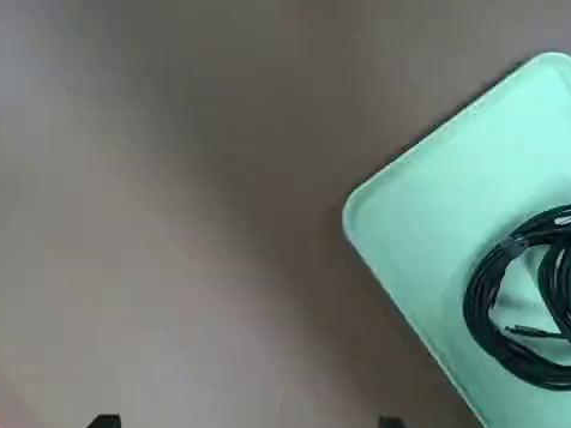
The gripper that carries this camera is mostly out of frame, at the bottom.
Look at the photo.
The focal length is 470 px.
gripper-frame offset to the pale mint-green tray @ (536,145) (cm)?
Right by 24.7 cm, up by 13.6 cm, forward by 30.2 cm.

